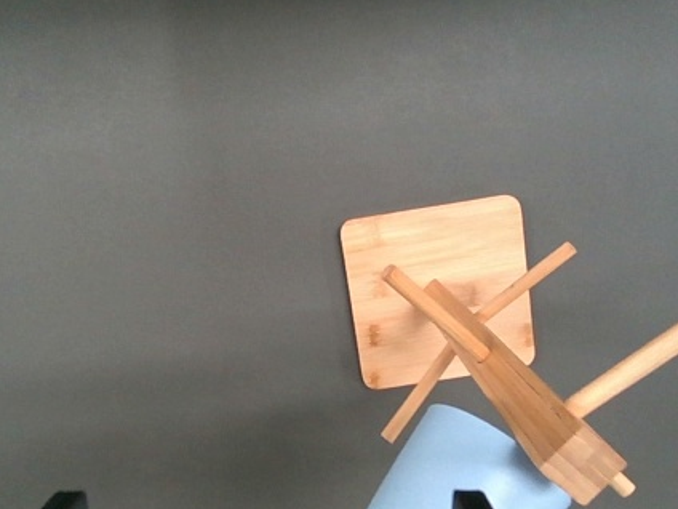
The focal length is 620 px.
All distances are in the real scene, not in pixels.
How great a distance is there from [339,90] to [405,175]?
0.309 ft

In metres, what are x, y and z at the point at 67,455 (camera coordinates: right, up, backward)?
(-0.269, -0.199, -0.586)

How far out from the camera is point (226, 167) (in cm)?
55.8

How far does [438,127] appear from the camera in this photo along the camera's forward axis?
1.839 ft

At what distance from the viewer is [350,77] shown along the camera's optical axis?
55.2 cm

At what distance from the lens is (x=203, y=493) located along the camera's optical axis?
596mm

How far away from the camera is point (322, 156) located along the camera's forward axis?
1.836 ft

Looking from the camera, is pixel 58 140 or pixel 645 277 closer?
pixel 58 140

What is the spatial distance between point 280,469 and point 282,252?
216 mm

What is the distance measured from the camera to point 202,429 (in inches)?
23.14

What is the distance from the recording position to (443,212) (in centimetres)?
56.1

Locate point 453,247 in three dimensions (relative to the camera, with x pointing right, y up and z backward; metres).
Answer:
(0.102, 0.006, -0.565)

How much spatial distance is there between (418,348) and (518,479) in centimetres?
31.5

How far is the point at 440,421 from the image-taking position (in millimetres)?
288

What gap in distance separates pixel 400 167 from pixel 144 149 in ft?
0.755

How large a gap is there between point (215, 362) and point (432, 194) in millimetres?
255

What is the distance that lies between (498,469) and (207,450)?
15.60 inches

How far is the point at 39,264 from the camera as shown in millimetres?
563

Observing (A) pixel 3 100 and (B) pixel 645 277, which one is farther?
(B) pixel 645 277

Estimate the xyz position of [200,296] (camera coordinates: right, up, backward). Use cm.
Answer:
(-13.0, -4.0, -57.2)
